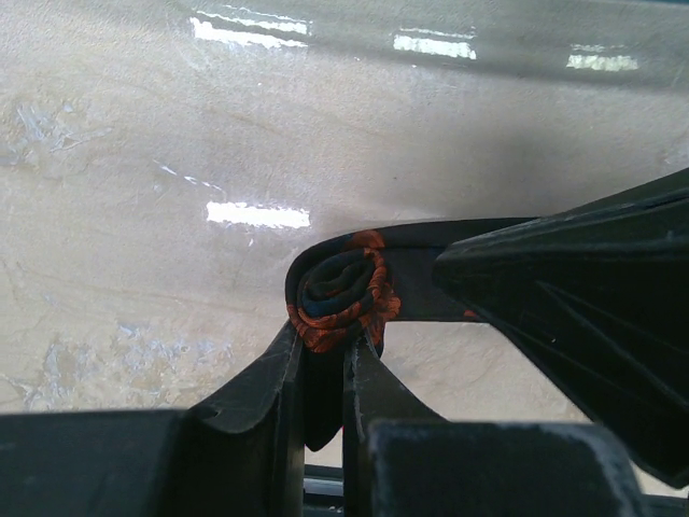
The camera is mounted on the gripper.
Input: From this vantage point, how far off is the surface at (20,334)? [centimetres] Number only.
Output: 21.9
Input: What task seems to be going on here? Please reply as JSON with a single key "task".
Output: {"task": "rolling up a strip of dark fabric"}
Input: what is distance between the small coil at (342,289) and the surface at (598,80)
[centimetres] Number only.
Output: 13.4
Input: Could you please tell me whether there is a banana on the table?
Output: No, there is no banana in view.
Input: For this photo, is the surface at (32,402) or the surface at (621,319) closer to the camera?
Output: surface at (621,319)
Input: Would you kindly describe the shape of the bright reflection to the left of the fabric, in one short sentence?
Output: It is a roughly rectangular, elongated bar.
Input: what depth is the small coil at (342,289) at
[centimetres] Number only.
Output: 14.1
